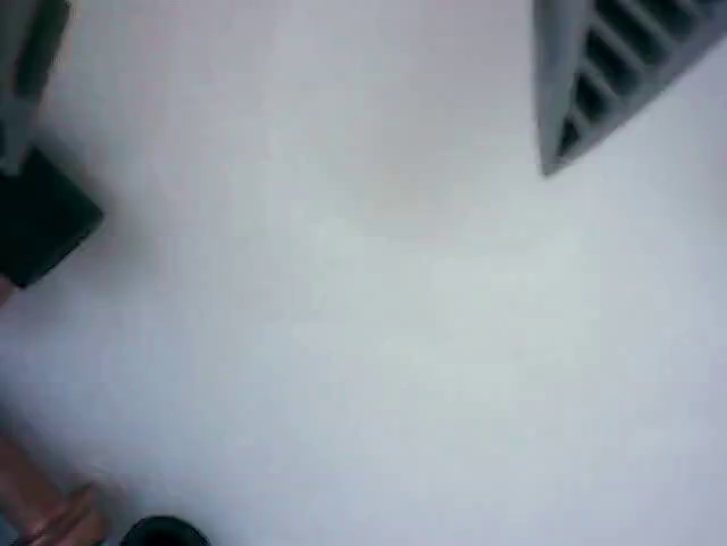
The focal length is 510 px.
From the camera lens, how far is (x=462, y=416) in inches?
7.10

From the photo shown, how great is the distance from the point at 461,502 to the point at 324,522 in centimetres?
4.5

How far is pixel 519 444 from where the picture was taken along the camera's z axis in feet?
0.583

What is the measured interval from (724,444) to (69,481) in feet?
0.721

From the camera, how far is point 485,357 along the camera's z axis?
189 mm

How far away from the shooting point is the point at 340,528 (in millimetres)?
160

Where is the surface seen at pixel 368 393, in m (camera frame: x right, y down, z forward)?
(0.002, 0.042, 0.181)

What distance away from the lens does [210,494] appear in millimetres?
161

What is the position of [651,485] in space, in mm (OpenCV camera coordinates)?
(98, 72, 174)

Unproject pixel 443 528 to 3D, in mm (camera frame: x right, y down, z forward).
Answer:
(25, 81, 163)

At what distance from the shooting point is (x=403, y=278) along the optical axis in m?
0.193

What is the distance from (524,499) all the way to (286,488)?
0.078 metres

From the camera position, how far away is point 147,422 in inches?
6.57

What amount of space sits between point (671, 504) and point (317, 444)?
121 millimetres

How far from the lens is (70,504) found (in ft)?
0.498

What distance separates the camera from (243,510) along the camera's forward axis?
0.160m

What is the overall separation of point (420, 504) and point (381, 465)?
1.7cm
